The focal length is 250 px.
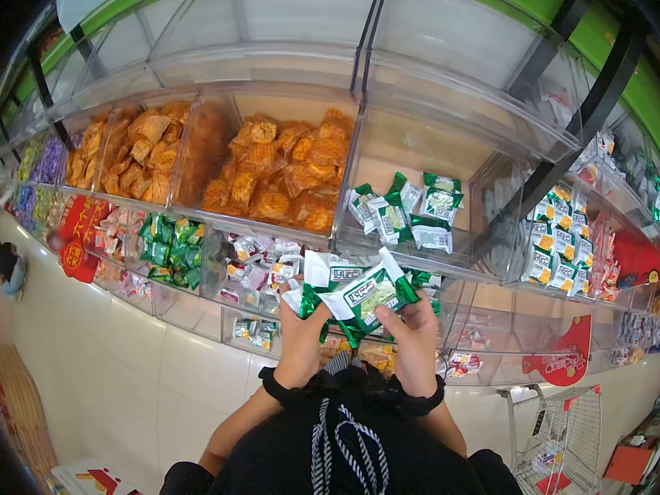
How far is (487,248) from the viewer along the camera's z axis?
1.584 ft

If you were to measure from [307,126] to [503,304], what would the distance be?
778mm

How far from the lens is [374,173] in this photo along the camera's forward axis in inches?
21.74

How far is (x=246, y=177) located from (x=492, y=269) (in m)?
0.52

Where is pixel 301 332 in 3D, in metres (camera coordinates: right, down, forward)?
(-0.032, 0.094, 0.268)

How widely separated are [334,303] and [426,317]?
0.364 ft

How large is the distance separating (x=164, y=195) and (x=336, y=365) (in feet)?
1.47

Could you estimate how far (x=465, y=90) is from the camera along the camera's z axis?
19.8 cm

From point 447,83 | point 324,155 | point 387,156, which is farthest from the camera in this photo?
point 387,156

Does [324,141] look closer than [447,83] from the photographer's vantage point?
No

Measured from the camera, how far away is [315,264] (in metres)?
0.28

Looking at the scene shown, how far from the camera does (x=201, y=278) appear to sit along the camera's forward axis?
1.790ft

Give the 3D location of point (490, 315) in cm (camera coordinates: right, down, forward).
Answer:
(57.8, 24.6, 76.0)

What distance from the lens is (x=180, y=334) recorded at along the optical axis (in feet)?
3.96

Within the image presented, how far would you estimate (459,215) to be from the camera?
0.54 m

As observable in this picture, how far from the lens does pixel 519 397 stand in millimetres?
1097

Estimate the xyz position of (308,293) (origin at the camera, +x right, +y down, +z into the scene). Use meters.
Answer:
(-0.025, 0.054, 0.290)

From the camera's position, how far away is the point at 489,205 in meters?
0.50

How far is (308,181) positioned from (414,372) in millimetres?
372

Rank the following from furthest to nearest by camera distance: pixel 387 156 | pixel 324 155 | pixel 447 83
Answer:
pixel 387 156
pixel 324 155
pixel 447 83

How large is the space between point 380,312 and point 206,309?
860 millimetres
